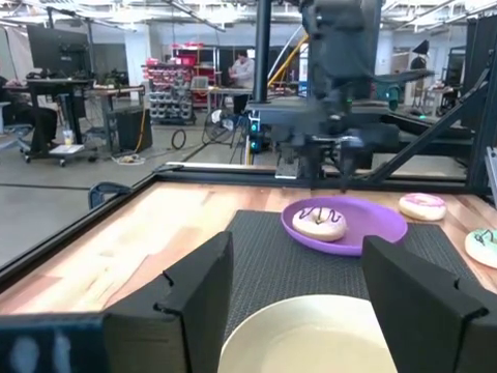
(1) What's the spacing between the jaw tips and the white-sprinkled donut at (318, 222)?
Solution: About 400 millimeters
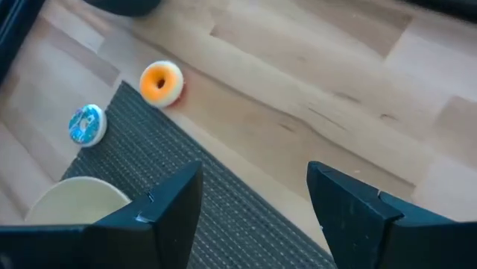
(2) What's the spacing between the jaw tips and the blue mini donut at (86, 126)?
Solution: About 255 millimeters
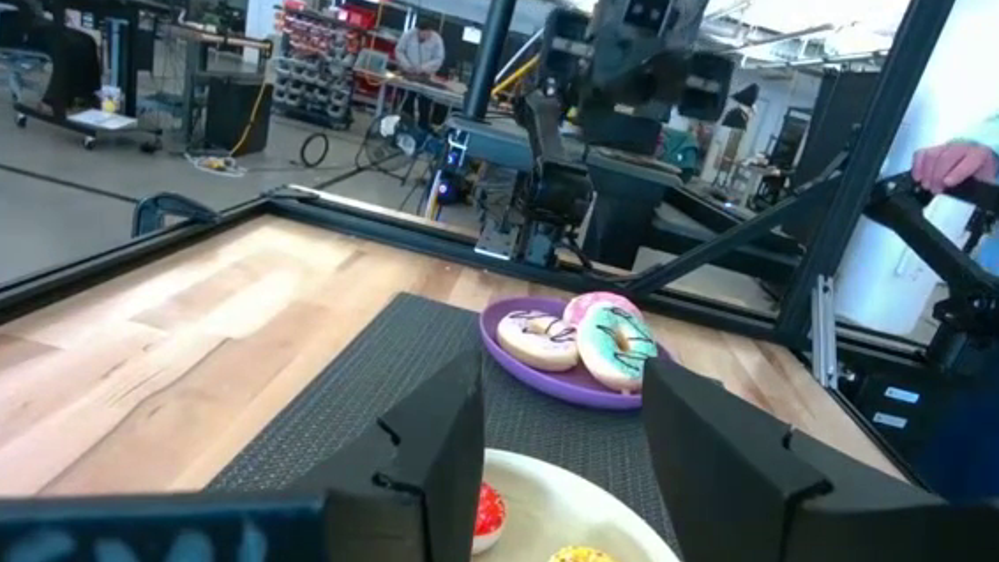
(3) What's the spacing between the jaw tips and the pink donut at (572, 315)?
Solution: About 430 millimeters
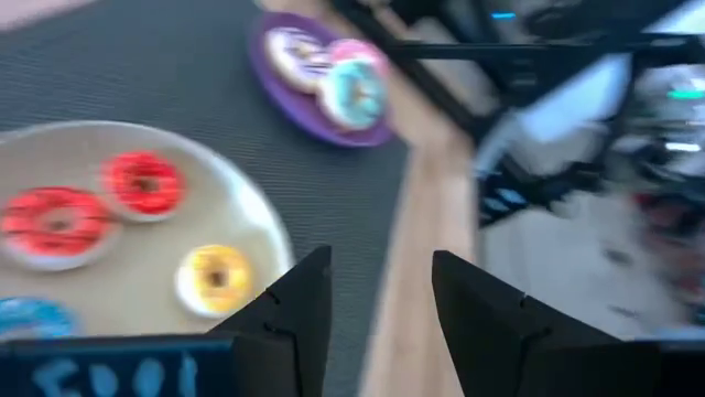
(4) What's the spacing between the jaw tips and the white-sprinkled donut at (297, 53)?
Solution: About 385 millimeters
